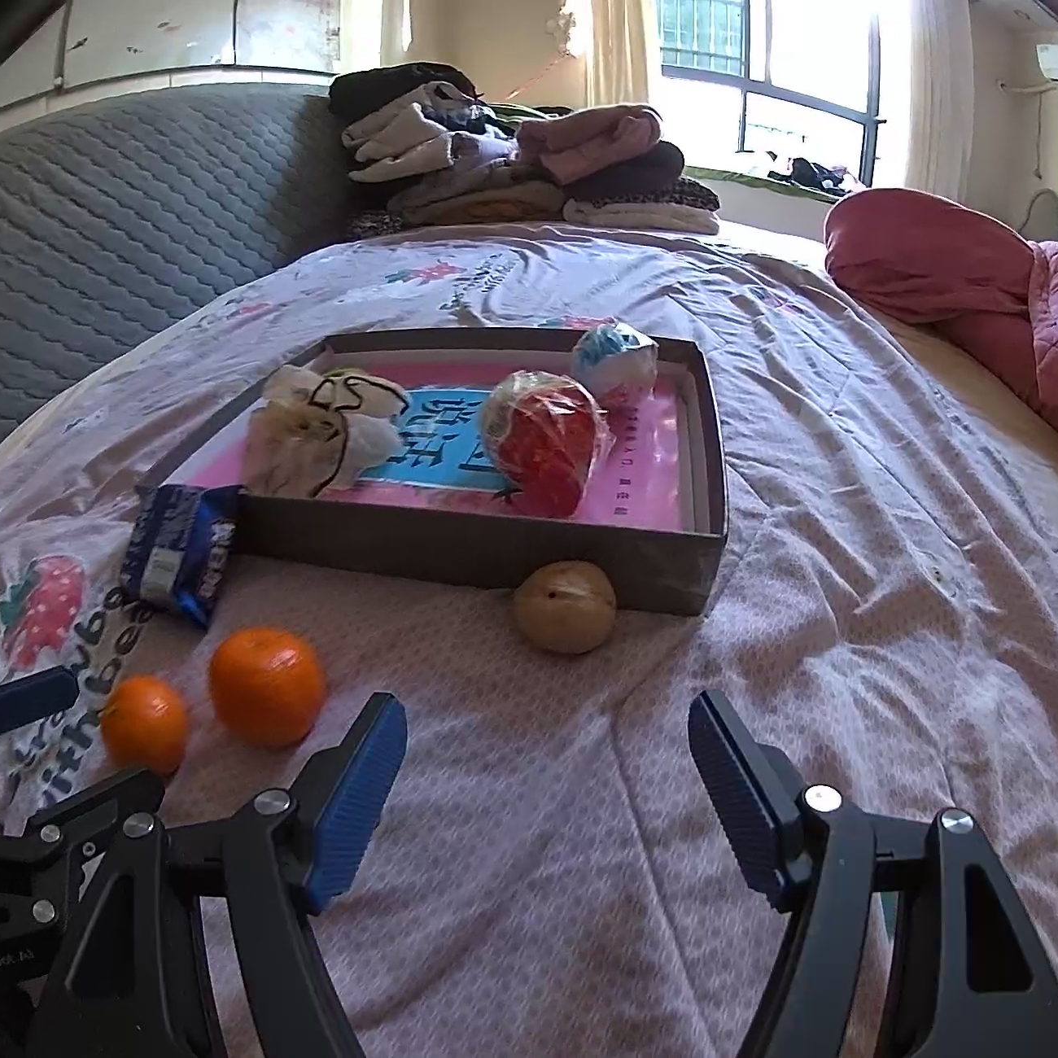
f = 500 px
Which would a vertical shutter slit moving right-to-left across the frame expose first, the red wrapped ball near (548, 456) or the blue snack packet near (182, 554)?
The red wrapped ball.
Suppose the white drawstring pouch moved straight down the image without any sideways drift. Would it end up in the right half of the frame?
No.
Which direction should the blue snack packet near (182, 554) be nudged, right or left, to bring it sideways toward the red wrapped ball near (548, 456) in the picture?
Right.
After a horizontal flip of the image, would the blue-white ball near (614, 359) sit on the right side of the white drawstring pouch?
No.
